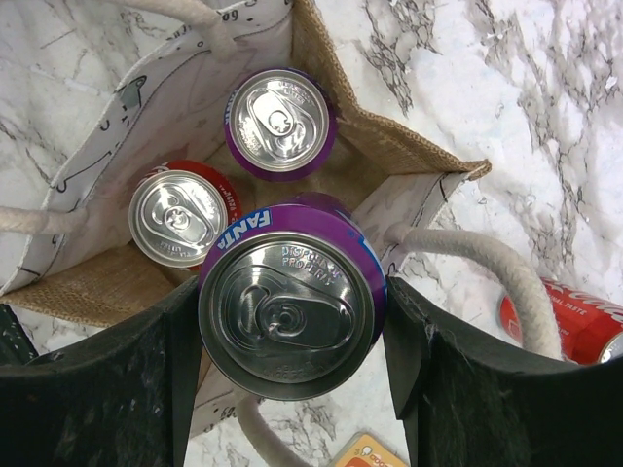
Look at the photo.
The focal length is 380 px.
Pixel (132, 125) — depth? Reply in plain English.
Roughly 18.9 centimeters from the viewpoint.
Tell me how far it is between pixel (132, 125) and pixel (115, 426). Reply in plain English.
15.8 centimeters
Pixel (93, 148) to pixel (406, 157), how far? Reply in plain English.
Best guess: 15.6 centimeters.
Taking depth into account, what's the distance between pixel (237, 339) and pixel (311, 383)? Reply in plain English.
Close to 2.7 centimeters.
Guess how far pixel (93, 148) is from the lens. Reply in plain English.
17.3 centimeters or so.
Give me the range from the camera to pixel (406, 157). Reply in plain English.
21.2 centimeters or so.
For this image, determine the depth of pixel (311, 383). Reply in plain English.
I'd say 12.1 centimeters.
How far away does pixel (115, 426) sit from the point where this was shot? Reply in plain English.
I'd estimate 7.0 centimeters.
